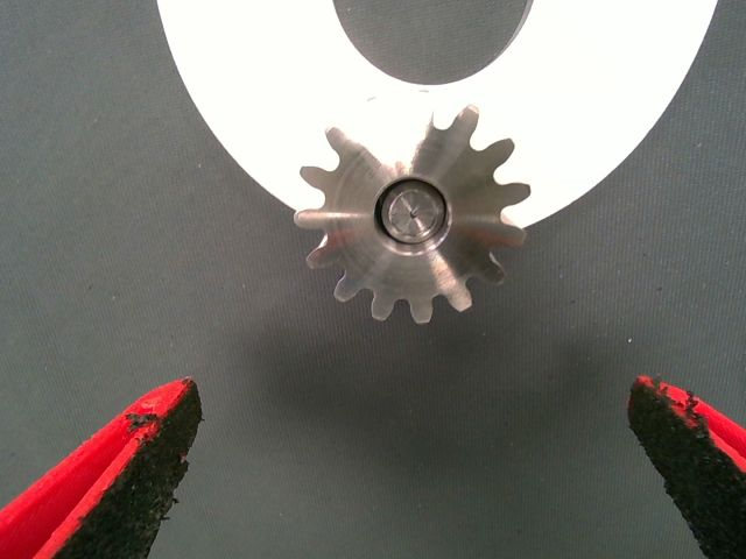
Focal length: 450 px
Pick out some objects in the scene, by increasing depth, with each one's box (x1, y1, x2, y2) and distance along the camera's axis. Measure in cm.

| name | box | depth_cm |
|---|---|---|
| silver metal gear | [295, 106, 530, 324] | 9.5 |
| white ring | [159, 0, 717, 227] | 11.5 |

